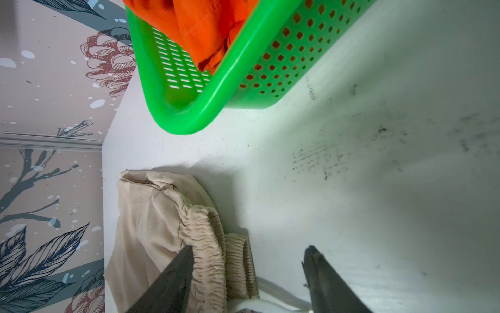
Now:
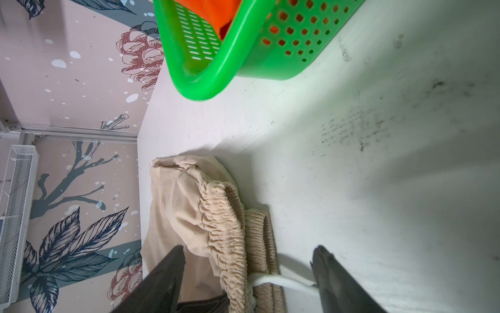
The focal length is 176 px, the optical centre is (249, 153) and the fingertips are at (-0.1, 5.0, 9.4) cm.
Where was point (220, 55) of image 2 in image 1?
[204, 96]
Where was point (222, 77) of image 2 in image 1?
[205, 117]
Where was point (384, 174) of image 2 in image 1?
[344, 201]
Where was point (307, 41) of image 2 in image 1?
[279, 82]
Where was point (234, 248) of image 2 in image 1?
[214, 277]
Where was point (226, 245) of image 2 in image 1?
[206, 274]
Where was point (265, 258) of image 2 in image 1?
[245, 284]
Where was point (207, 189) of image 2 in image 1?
[188, 214]
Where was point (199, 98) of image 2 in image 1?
[181, 133]
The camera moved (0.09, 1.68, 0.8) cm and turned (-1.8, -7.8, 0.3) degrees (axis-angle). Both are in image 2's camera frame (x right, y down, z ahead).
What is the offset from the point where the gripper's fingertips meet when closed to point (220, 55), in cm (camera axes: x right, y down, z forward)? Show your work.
Same point in image 1: (204, 96)
Lens distortion: small
With the camera's turn undone = (204, 96) rotated by (1.8, 7.8, -0.3) degrees = (228, 92)
Shift in y = 92 - 55 = 37 px
Pixels from centre = 92 - 153 = -61 px
Depth = (focal length * move down - pixels from centre * move ahead) / shift = (176 * 1.68 - (-61) * 0.8) / 37 = (295.68 - (-48.8)) / 37 = 344.48 / 37 = 9.3 cm
Right of the camera: about -1.5 cm
Down from the camera: about -4.9 cm
Offset = (right, down, depth) - fingertips = (-1.5, -4.9, 9.3) - (-0.1, 5.0, 9.4) = (-1.4, -9.9, -0.1) cm
If I closed now, would that point be between the fingertips? no
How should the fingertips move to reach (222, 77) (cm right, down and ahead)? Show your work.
Same point in image 1: (205, 117)
Lens distortion: small
With the camera's turn undone = (205, 117) rotated by (1.8, 7.8, -0.3) degrees = (229, 112)
Shift in y = 112 - 77 = 35 px
Pixels from centre = 112 - 153 = -41 px
Depth = (focal length * move down - pixels from centre * move ahead) / shift = (176 * 1.68 - (-41) * 0.8) / 35 = (295.68 - (-32.8)) / 35 = 328.48 / 35 = 9.4 cm
Right of the camera: about -1.4 cm
Down from the camera: about -3.8 cm
Offset = (right, down, depth) - fingertips = (-1.4, -3.8, 9.4) - (-0.1, 5.0, 9.4) = (-1.3, -8.8, 0.0) cm
If I closed now, would that point be between the fingertips? no
